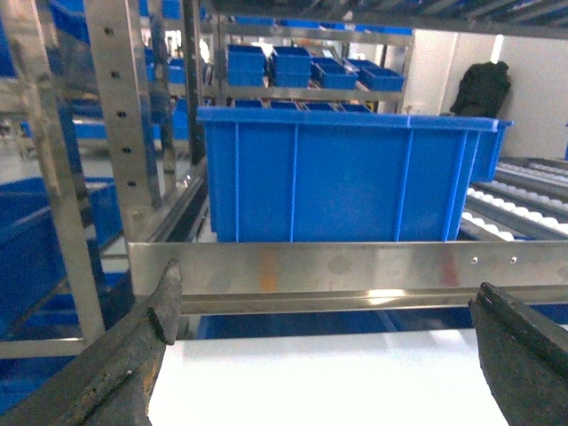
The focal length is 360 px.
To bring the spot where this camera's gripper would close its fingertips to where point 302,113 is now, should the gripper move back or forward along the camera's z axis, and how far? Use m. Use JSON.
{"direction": "forward", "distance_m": 0.283}

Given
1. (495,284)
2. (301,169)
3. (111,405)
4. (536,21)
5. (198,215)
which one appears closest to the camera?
(111,405)

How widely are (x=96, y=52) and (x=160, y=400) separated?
431 mm

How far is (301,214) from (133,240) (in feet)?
0.66

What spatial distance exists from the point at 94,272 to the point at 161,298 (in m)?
0.54

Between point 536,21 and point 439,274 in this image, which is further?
point 536,21

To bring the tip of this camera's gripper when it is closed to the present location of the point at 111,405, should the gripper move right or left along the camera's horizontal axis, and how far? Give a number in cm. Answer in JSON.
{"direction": "left", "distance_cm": 4.3}

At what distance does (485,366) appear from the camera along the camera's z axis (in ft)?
0.31

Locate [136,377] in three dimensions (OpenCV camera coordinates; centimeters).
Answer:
(-3.3, 3.4, 7.8)

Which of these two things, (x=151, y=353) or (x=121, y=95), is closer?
(x=151, y=353)

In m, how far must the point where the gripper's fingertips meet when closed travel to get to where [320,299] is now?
0.38

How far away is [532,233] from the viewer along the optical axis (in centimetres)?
65.3

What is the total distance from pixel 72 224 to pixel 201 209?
10.05 inches

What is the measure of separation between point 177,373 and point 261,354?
113 mm

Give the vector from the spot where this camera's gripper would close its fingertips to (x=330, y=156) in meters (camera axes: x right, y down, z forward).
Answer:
(0.039, -0.097, 0.314)

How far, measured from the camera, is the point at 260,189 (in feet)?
1.37

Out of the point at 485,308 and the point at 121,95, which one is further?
the point at 121,95

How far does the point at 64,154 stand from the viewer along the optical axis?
0.47 meters

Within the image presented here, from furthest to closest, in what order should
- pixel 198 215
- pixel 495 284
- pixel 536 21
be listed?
pixel 536 21 → pixel 198 215 → pixel 495 284

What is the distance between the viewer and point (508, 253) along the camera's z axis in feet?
1.56

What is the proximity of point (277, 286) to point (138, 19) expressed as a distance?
1.187ft

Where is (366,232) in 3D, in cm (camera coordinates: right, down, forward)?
(9.8, 1.4, 44.9)

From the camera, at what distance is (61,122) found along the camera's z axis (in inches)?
18.04

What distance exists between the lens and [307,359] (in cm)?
50.1

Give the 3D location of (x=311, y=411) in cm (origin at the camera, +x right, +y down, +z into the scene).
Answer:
(2.7, 23.2, 43.2)

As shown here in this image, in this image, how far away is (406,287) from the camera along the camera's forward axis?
47.1 cm

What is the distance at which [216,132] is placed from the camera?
39.6 cm
